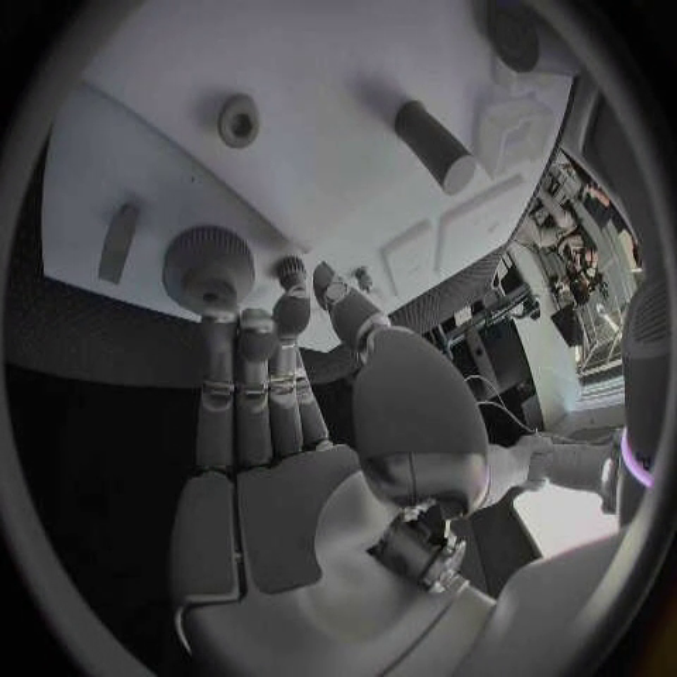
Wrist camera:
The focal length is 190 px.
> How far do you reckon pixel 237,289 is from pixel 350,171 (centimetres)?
8.7cm
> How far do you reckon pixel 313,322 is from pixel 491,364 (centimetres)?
112.1cm
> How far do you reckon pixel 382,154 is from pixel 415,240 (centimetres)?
9.1cm
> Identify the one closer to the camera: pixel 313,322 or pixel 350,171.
pixel 350,171
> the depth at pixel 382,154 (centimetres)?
7.6cm
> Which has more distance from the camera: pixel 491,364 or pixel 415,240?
pixel 491,364
